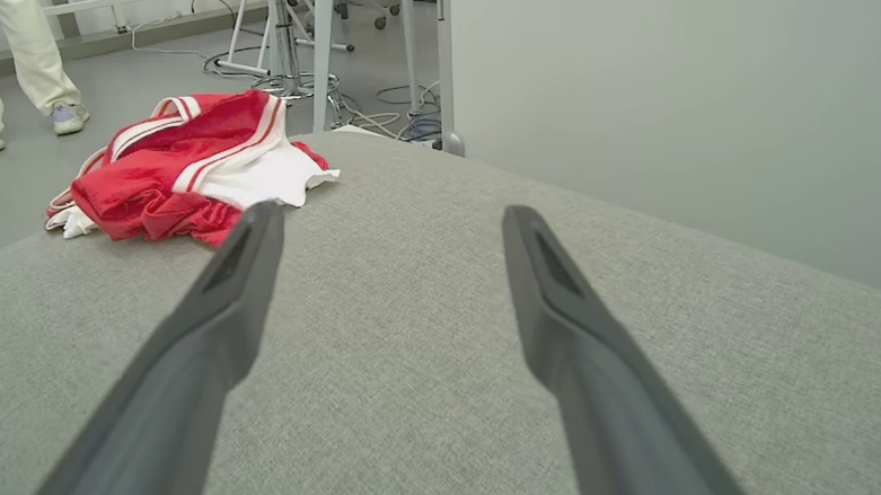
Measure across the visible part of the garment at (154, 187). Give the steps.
Actual size ≈ 20.6 cm
Endpoints: (62, 230), (284, 129)
Size in pixels = √((284 − 62)² + (230 − 129)²) = 244 px
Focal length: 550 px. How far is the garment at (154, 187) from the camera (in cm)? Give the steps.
Depth = focal length × actual size ÷ size in pixels = 550 × 20.6 ÷ 244 = 46.4 cm
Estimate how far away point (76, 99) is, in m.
1.805
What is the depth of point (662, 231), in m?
0.386
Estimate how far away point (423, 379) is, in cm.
27.6
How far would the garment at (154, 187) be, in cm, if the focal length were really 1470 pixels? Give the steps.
Depth = focal length × actual size ÷ size in pixels = 1470 × 20.6 ÷ 244 = 124.1 cm
